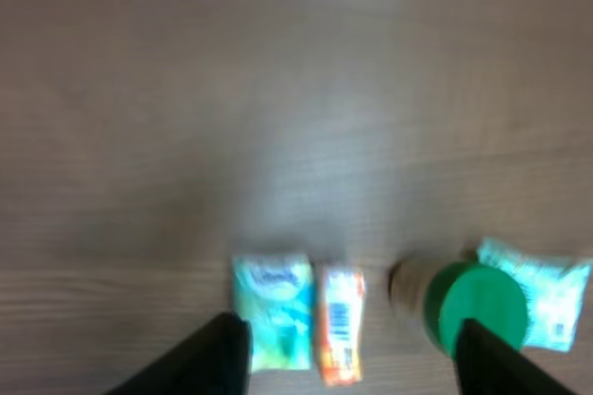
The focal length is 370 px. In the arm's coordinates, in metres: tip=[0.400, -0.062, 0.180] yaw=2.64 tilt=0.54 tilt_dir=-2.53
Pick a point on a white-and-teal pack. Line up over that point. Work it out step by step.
White-and-teal pack: at (273, 277)
Where the gripper would land: (286, 261)
Offset right in the image: about -0.009 m
Offset up in the image: about -0.011 m
Image right, in the arm's axes = (cos(yaw), sin(yaw)) = (cos(2.64), sin(2.64)) = (-0.877, 0.481)
Image up, in the arm's axes = (-sin(yaw), cos(yaw)) = (-0.481, -0.877)
Move = offset right * image right + offset up * image up = -0.009 * (-0.877, 0.481) + (-0.011) * (-0.481, -0.877) = (0.013, 0.005) m
New position = tip + move = (0.400, -0.062) + (0.013, 0.005) = (0.413, -0.057) m
Length of the move = sqrt(0.013^2 + 0.005^2) = 0.014 m
Lined up before moving (within 0.02 m)? 0.014 < 0.02, so yes
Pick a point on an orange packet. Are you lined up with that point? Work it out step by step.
Orange packet: at (343, 282)
Where the gripper would land: (286, 261)
Offset right in the image: about 0.034 m
Offset up in the image: about -0.011 m
Image right, in the arm's axes = (cos(yaw), sin(yaw)) = (cos(2.64), sin(2.64)) = (-0.877, 0.481)
Image up, in the arm's axes = (-sin(yaw), cos(yaw)) = (-0.481, -0.877)
Move = offset right * image right + offset up * image up = 0.034 * (-0.877, 0.481) + (-0.011) * (-0.481, -0.877) = (-0.025, 0.026) m
New position = tip + move = (0.400, -0.062) + (-0.025, 0.026) = (0.375, -0.036) m
Length of the move = sqrt((-0.025)^2 + 0.026^2) = 0.036 m
Lined up (within 0.02 m)? 0.036 >= 0.02, so no
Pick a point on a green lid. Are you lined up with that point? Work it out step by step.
Green lid: at (474, 292)
Where the gripper would land: (286, 261)
Offset right in the image: about 0.108 m
Offset up in the image: about -0.015 m
Image right, in the arm's axes = (cos(yaw), sin(yaw)) = (cos(2.64), sin(2.64)) = (-0.877, 0.481)
Image up, in the arm's axes = (-sin(yaw), cos(yaw)) = (-0.481, -0.877)
Move = offset right * image right + offset up * image up = 0.108 * (-0.877, 0.481) + (-0.015) * (-0.481, -0.877) = (-0.088, 0.065) m
New position = tip + move = (0.400, -0.062) + (-0.088, 0.065) = (0.312, 0.003) m
Length of the move = sqrt((-0.088)^2 + 0.065^2) = 0.109 m
Lined up (within 0.02 m)? 0.109 >= 0.02, so no
